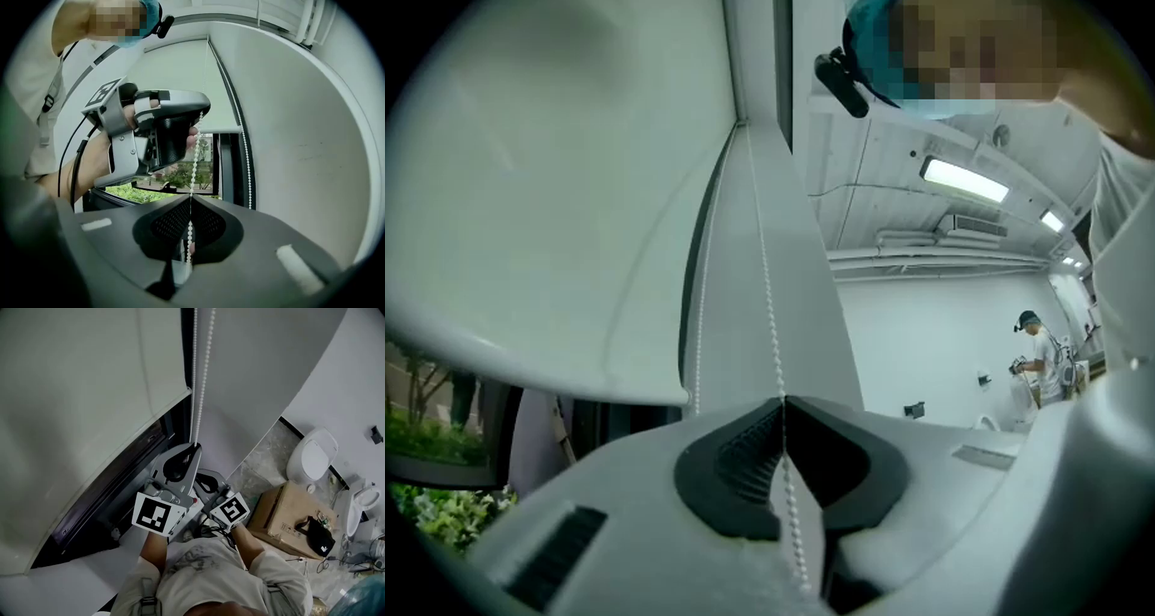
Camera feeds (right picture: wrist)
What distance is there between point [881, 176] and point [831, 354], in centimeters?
183.6 cm
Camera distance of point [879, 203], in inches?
60.0 in
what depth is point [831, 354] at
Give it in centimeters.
23.5 cm
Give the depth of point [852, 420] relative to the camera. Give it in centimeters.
7.5 cm
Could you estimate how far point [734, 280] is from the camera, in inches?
11.8 in
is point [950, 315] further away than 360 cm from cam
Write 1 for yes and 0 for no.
0
